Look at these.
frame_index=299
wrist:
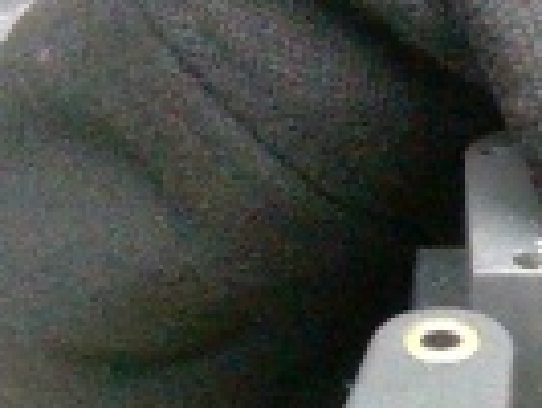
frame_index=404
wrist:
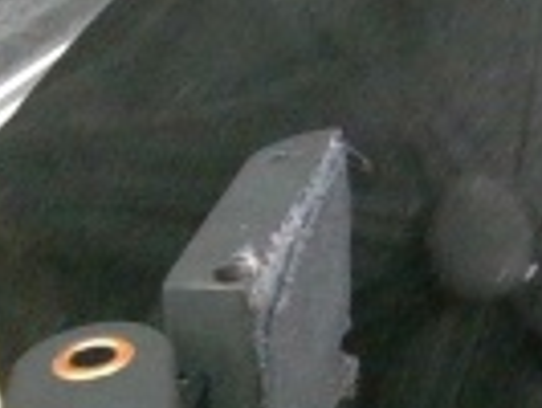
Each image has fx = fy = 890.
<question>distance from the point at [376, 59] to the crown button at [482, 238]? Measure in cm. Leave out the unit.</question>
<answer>3.8</answer>
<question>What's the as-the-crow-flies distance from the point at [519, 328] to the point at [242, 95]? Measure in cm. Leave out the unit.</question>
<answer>6.4</answer>
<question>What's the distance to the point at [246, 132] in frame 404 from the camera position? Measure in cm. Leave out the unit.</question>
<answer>15.7</answer>
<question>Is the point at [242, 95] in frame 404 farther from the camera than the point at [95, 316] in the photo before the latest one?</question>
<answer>Yes</answer>
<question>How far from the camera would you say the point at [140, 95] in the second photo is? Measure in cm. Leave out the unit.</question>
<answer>17.7</answer>
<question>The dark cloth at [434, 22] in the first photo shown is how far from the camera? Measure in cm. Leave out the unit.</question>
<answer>8.4</answer>
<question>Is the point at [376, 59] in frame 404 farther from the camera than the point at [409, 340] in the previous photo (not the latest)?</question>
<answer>Yes</answer>
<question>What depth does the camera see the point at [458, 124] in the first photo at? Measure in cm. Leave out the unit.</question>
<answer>9.7</answer>
